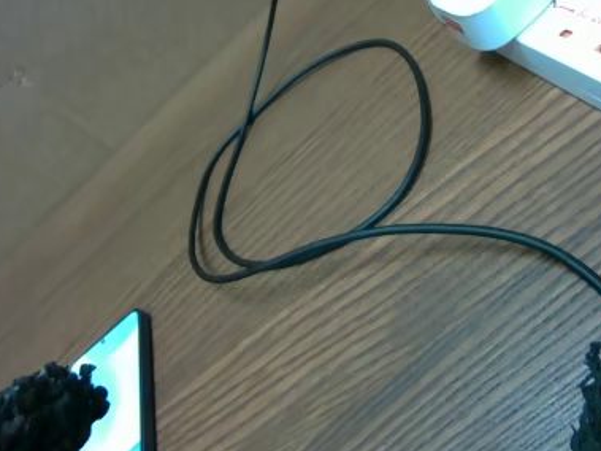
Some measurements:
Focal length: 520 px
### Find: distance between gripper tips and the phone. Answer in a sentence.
I estimate 244 millimetres.

